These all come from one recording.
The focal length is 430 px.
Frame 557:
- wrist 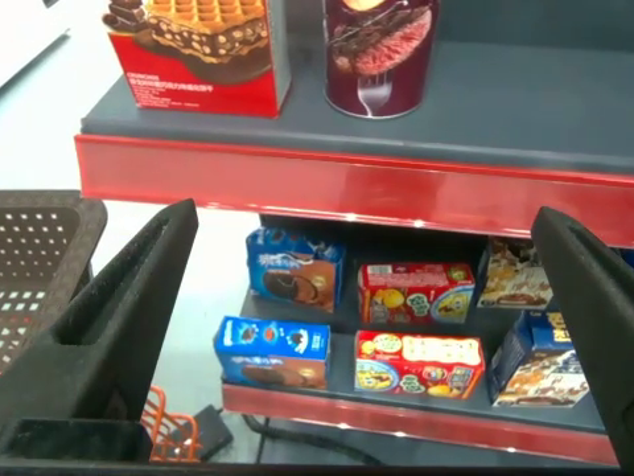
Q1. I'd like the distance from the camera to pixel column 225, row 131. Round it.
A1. 27 cm

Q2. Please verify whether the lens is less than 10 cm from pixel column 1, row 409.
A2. Yes

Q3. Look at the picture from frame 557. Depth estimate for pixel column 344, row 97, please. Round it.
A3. 27 cm

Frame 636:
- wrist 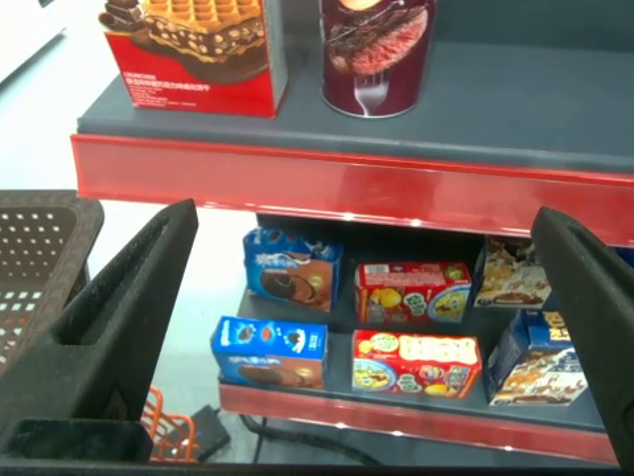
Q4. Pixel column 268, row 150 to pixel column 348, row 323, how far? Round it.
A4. 41 cm

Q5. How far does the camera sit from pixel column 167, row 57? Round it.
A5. 26 cm

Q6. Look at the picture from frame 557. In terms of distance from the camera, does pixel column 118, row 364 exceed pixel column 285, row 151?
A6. No

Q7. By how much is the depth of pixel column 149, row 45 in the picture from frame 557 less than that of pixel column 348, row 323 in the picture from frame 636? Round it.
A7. 37 cm

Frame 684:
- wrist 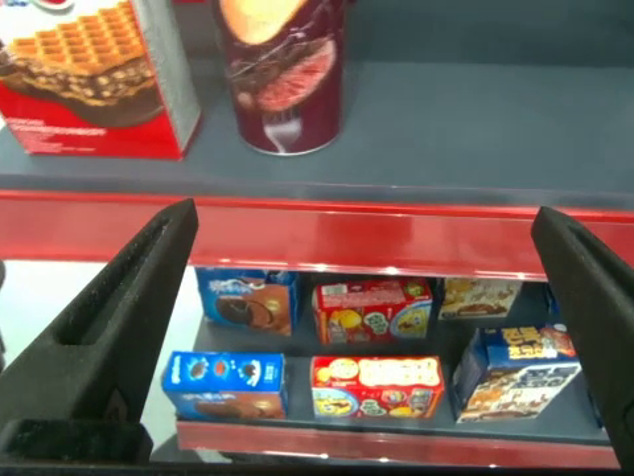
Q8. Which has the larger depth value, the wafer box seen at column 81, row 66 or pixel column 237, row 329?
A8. Pixel column 237, row 329

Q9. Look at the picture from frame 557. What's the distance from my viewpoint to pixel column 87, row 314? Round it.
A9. 9 cm

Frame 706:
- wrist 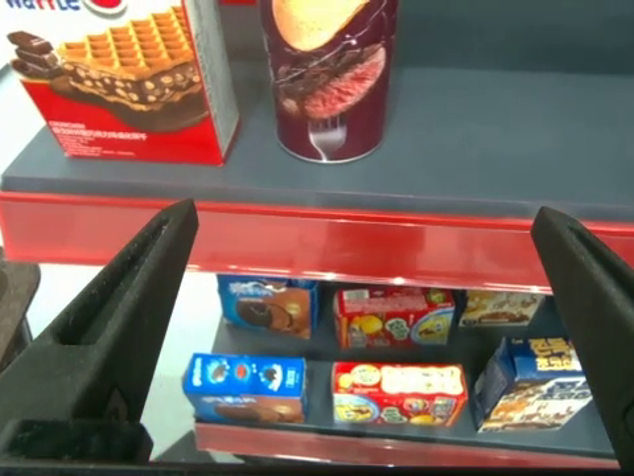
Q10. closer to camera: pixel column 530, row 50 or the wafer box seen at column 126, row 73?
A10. The wafer box seen at column 126, row 73

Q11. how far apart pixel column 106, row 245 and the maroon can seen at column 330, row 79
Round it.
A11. 15 cm

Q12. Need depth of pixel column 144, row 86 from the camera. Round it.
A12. 21 cm

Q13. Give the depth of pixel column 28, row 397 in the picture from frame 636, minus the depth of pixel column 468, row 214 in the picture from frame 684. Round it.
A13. -15 cm

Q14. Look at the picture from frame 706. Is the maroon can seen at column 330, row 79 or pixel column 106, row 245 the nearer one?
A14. The maroon can seen at column 330, row 79

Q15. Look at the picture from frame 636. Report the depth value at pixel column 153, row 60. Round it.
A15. 26 cm

